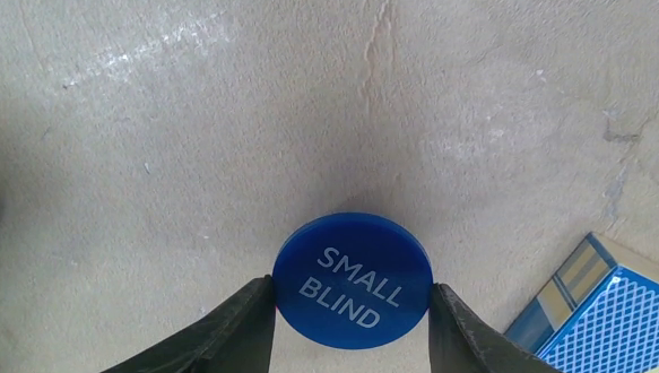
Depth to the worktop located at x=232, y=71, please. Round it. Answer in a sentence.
In this image, the depth of the worktop located at x=232, y=71 is roughly 0.14 meters.
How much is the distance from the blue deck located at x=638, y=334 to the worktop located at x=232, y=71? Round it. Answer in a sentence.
Between the blue deck located at x=638, y=334 and the worktop located at x=232, y=71, the distance is 0.16 meters.
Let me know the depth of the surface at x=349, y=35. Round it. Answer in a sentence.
The camera is separated from the surface at x=349, y=35 by 0.14 meters.
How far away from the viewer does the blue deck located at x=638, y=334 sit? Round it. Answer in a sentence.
From the lens, the blue deck located at x=638, y=334 is about 0.16 meters away.
